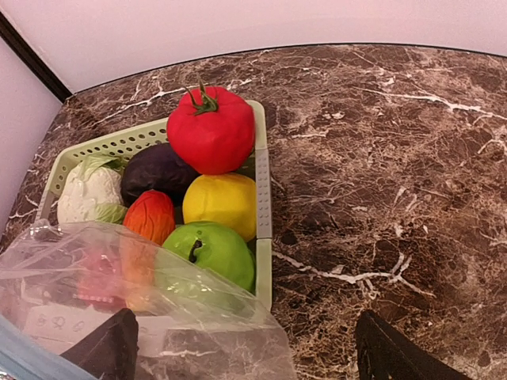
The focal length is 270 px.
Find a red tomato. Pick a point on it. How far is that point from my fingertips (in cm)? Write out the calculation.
Where the fingertips would meet: pixel (247, 328), depth ≈ 9.4 cm
Red tomato: pixel (211, 123), depth ≈ 20.5 cm
Forward = object depth − fingertip depth = 20.5 − 9.4 = 11.1 cm
Right of the fingertips ≈ -2.7 cm
Down from the fingertips ≈ -10.4 cm
Total distance = √(forward² + right² + down²) = √(11.1² + (-2.7)² + (-10.4)²) = 15.4 cm
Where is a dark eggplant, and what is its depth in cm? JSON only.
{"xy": [157, 169], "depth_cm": 26.5}
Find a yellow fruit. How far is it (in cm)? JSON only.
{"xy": [223, 198], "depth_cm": 22.8}
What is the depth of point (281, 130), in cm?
33.9
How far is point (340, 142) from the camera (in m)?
0.31
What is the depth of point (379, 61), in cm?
35.8
